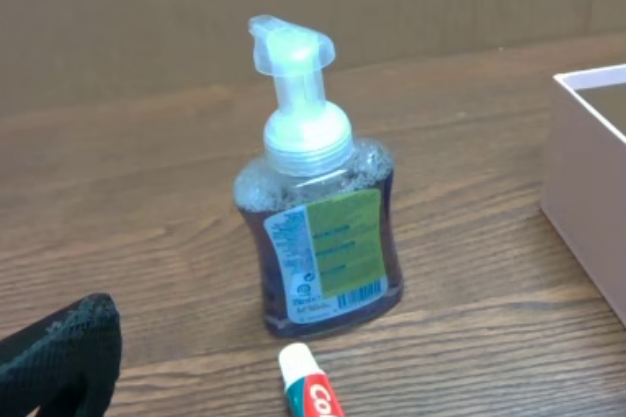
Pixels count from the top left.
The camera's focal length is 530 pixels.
Q1. Work out how far the gripper fingertips are from the soap pump bottle.
A1. 16.0 cm

Q2. What distance along the pointing axis separates the jaws from the toothpaste cap at pixel (296, 360)?
A2. 11.7 cm

Q3. From the wrist cam's point of view, where is the toothpaste cap at pixel (296, 360) relative to the gripper's aim, horizontally and vertically?
A3. Left 4.3 cm, down 14.6 cm

